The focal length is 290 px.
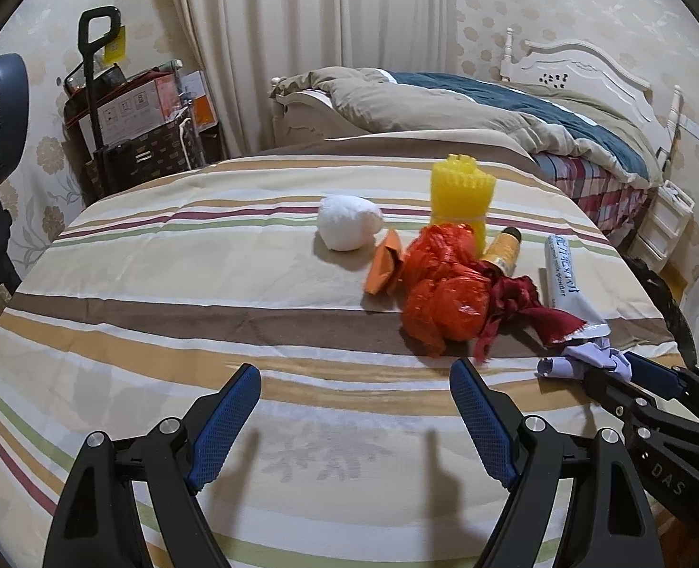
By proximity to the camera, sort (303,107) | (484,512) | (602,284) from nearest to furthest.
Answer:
(484,512) < (602,284) < (303,107)

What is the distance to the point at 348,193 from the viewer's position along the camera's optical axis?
289 mm

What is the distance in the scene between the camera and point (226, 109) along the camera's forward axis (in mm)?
1464

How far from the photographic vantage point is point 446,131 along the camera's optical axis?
13.32 inches

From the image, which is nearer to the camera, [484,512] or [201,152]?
[484,512]

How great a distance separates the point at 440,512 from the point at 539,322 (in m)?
0.120

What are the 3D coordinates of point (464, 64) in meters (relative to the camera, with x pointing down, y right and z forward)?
(-1.948, 1.003, 1.890)

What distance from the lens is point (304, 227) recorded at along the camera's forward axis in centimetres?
24.7

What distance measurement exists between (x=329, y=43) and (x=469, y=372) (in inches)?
81.60

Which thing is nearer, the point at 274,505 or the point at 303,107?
the point at 274,505

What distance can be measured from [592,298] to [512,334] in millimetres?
98

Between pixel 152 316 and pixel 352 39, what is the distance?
2089 millimetres

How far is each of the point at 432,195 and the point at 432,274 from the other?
0.074m

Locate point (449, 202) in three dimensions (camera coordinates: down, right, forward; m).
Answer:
(-0.058, 0.070, 0.192)

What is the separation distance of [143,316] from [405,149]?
0.343 metres

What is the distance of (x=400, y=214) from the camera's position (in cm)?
25.8

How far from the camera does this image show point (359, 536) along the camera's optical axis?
8.9 centimetres

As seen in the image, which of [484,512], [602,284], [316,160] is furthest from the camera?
[316,160]

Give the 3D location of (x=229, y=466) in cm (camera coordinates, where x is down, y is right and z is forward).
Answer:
(8.7, -5.8, 11.1)

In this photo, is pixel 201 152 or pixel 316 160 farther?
pixel 201 152

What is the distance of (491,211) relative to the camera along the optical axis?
264mm

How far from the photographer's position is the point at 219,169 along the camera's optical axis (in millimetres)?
347

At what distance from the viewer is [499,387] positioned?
13.8cm
